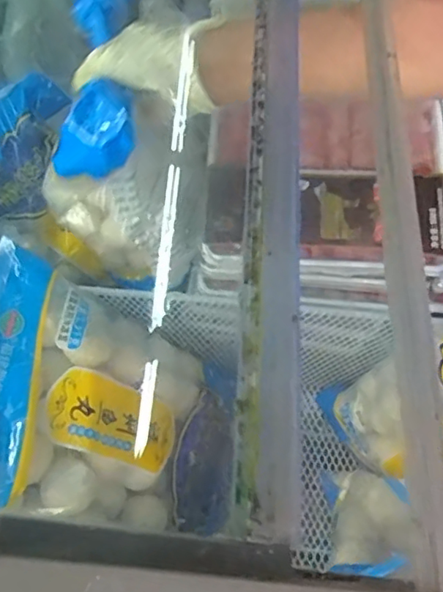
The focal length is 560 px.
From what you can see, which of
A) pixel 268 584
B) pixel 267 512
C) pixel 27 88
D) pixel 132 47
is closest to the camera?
pixel 268 584

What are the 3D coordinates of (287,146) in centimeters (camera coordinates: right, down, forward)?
(3.3, -7.7, 29.3)

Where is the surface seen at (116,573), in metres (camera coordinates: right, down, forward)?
(-0.036, 0.094, 0.185)

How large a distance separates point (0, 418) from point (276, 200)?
1.009 ft

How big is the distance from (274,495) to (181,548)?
0.136 ft

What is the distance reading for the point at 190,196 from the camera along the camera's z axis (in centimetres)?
56.9

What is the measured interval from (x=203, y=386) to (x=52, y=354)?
0.585 ft

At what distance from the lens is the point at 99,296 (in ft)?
1.848

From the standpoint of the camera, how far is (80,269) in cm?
61.9

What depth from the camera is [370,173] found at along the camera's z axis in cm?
50.5

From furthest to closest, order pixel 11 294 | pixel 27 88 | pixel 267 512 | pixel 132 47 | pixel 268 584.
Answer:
pixel 27 88 → pixel 11 294 → pixel 132 47 → pixel 267 512 → pixel 268 584

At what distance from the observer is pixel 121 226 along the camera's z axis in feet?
1.684

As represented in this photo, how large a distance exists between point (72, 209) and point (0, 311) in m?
0.114

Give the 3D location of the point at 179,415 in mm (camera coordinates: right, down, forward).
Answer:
(-44, 120, 558)

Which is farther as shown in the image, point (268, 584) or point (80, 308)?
point (80, 308)

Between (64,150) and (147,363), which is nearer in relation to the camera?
(64,150)

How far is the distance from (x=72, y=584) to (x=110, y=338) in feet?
1.166

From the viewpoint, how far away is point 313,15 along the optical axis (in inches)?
14.14

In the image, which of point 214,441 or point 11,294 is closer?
point 11,294

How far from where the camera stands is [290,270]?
257mm

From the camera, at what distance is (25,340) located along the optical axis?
48.5cm

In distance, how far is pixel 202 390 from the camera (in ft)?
1.954

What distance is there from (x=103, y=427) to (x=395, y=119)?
33.6 cm
